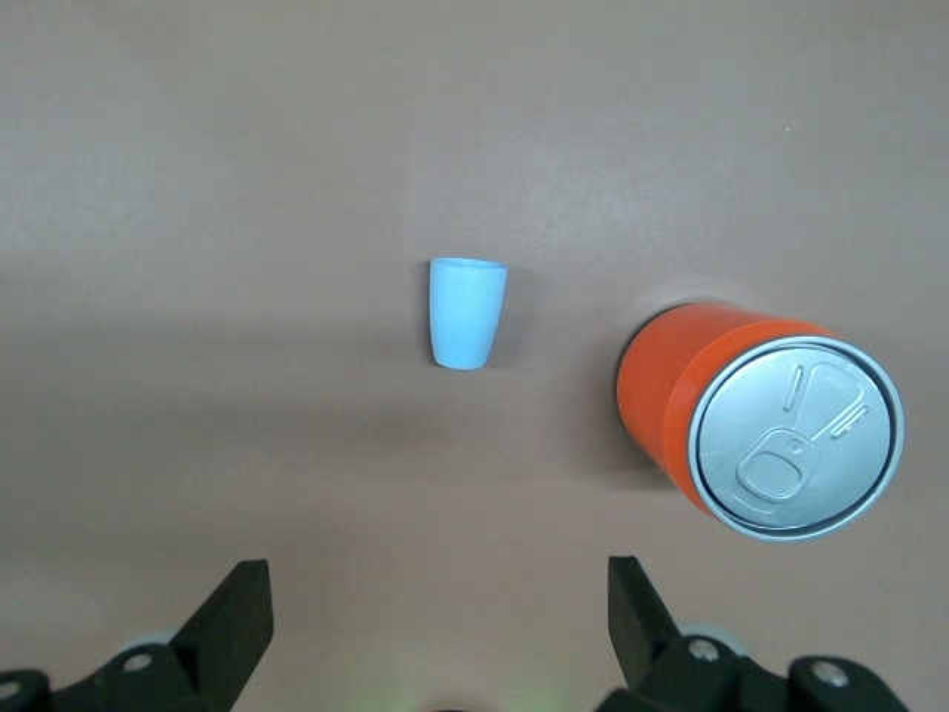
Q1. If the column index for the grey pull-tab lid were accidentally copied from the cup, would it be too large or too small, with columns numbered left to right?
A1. too small

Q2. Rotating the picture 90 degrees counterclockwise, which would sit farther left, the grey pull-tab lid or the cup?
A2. the cup

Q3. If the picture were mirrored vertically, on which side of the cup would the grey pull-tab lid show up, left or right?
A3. right

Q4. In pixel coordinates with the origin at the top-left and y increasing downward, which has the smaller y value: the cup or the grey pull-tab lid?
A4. the cup

